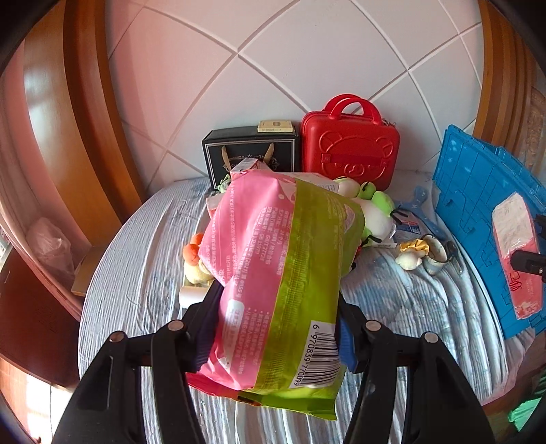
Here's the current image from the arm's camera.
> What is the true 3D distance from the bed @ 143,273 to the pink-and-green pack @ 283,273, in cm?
44.0
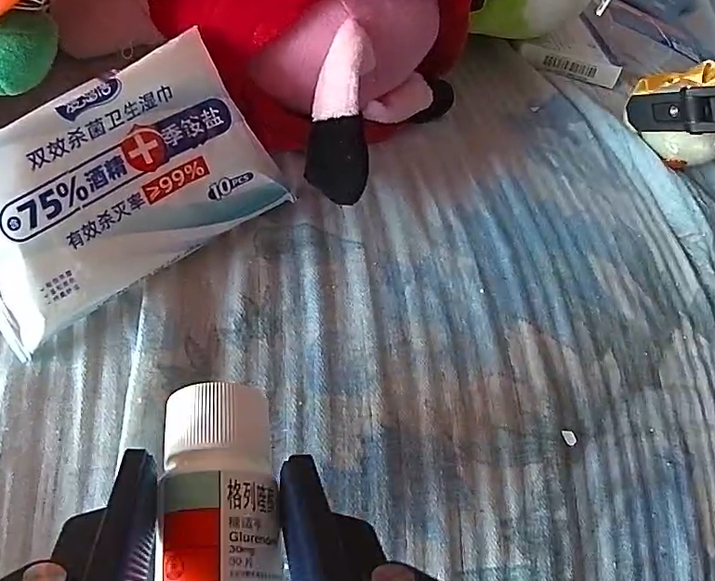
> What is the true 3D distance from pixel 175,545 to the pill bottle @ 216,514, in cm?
1.0
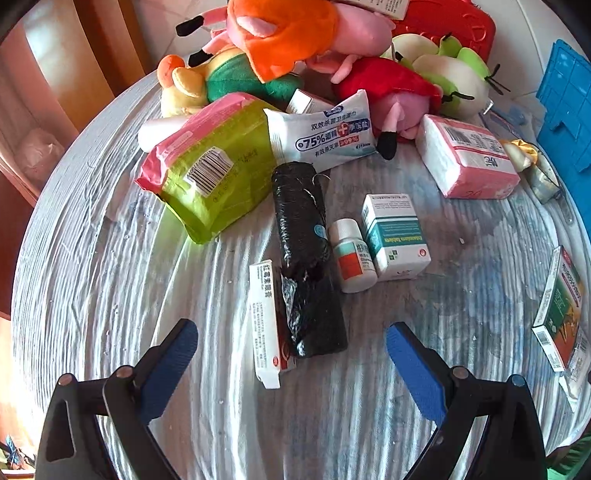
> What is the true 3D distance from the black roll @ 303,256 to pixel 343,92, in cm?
17.7
